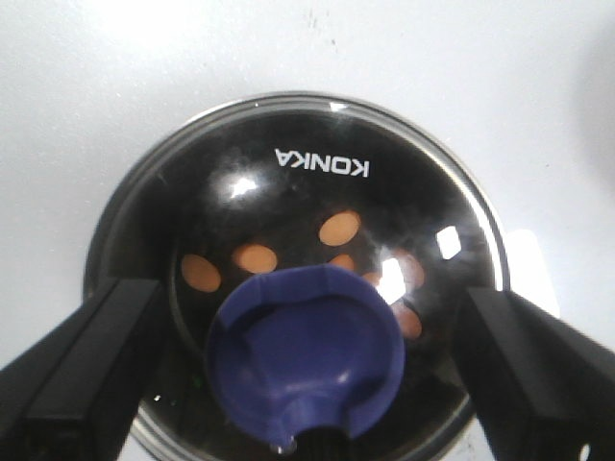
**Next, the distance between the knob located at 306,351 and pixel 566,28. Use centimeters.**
About 25.6 cm.

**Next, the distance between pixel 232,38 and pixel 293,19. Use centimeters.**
About 3.8 cm.

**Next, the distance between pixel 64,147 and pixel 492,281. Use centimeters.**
About 24.3 cm.

